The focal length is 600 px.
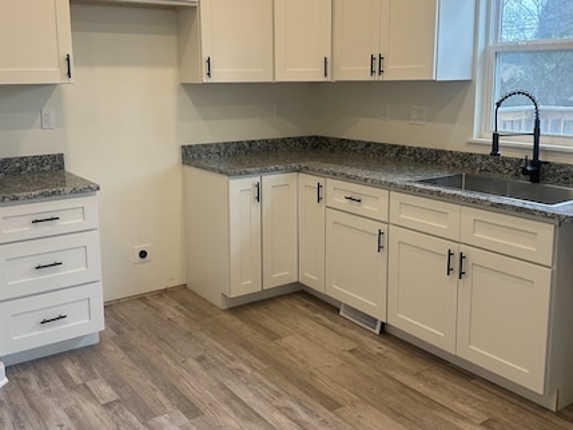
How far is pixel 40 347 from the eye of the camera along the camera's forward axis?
3.03 meters

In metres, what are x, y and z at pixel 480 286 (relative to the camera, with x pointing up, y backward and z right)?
(-0.32, -2.70, 0.86)

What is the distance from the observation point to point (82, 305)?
308 cm

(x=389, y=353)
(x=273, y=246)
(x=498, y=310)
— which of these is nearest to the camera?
(x=498, y=310)

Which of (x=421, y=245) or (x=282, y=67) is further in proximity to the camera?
(x=282, y=67)

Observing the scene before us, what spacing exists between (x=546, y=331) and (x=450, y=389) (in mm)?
542

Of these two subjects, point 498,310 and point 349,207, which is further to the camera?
point 349,207

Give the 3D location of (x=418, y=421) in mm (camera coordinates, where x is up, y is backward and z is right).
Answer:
(-844, -2521, 542)

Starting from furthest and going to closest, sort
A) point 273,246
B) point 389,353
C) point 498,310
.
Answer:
1. point 273,246
2. point 389,353
3. point 498,310

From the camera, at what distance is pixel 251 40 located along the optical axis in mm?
3678

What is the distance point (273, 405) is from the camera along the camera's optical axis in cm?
264

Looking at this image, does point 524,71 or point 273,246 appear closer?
point 524,71

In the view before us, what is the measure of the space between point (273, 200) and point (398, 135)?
0.92 meters

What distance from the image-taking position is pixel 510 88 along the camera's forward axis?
322 cm

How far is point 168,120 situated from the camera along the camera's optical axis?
3813mm

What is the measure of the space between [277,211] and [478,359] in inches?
57.5

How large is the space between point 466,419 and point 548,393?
0.36 metres

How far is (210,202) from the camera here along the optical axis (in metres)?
3.64

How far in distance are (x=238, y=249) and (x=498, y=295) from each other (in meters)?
1.53

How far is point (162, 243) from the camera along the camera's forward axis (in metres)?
3.95

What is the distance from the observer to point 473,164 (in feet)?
10.9

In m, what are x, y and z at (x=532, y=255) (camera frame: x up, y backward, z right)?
(-0.16, -2.45, 0.99)

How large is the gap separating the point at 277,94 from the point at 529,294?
2.36 meters
